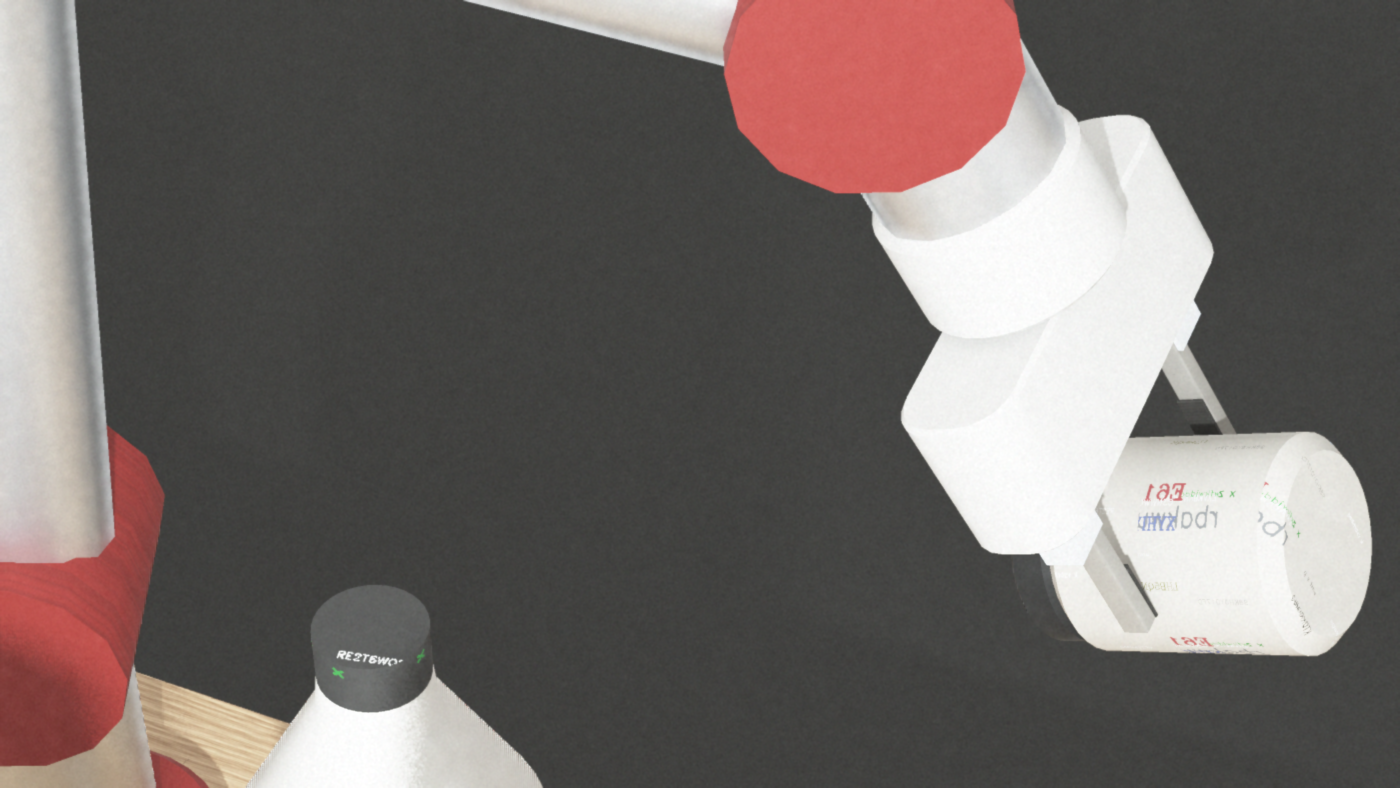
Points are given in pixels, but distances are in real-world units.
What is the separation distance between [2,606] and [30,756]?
69mm

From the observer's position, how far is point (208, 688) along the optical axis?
190.0 cm

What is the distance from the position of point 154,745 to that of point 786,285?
4.226ft

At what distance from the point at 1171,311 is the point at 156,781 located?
1.386ft

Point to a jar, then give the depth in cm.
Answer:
(1220,548), 82.5 cm

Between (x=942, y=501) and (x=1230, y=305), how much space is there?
370 millimetres

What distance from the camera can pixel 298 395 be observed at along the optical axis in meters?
2.15

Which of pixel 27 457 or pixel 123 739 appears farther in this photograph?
pixel 123 739

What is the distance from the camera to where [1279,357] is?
220.9cm

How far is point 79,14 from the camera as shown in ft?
8.53

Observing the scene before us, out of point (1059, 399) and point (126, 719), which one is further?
point (126, 719)

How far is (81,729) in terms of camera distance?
0.85 meters

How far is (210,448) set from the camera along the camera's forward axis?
2102 millimetres

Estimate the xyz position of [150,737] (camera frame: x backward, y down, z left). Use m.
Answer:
(-1.048, 0.138, 0.220)

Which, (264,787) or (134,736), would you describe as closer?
(264,787)

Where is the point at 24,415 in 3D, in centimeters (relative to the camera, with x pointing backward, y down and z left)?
(-79.0, 0.6, 20.4)

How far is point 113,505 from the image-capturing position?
2.848 feet

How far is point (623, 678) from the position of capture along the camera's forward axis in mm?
1913
